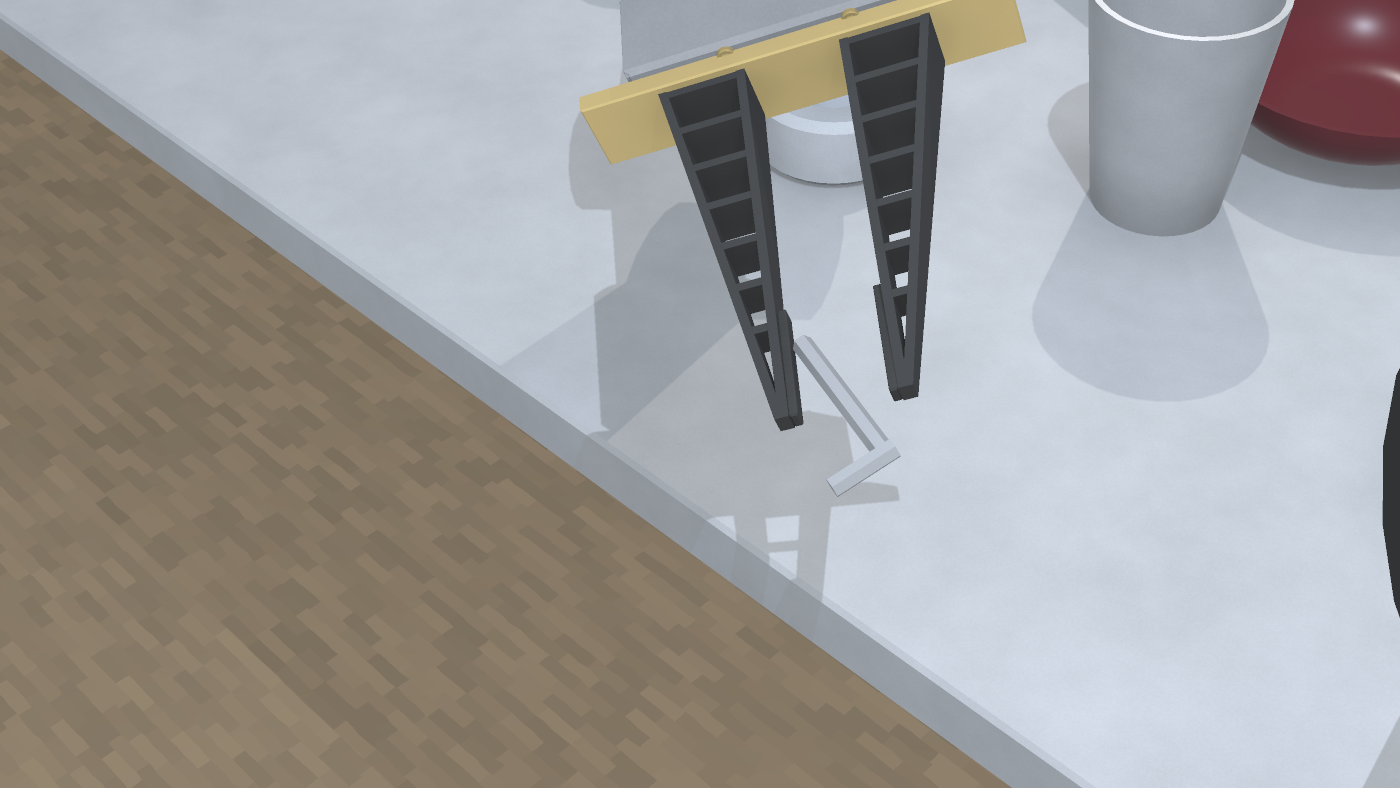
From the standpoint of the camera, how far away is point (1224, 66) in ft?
2.38

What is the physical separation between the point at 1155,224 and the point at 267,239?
0.41 meters

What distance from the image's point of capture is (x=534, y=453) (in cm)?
168.4

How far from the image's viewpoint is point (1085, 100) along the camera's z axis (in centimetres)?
87.6

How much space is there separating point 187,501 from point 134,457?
87 mm

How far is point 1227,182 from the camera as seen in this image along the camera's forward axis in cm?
78.9

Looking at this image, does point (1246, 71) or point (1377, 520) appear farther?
point (1246, 71)

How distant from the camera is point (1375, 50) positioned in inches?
34.70

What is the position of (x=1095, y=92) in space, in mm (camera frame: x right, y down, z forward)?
(170, -129, 769)

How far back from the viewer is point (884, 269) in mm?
419

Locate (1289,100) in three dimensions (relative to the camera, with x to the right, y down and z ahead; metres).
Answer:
(0.284, -0.141, 0.863)

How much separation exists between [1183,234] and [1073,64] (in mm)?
143

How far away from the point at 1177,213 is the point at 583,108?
391mm

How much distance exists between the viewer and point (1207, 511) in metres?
0.67

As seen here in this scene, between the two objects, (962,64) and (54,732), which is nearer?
(962,64)

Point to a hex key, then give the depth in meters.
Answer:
(852, 414), 0.401 meters

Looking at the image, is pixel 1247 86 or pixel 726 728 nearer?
pixel 1247 86

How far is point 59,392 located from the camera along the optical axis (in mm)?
1770
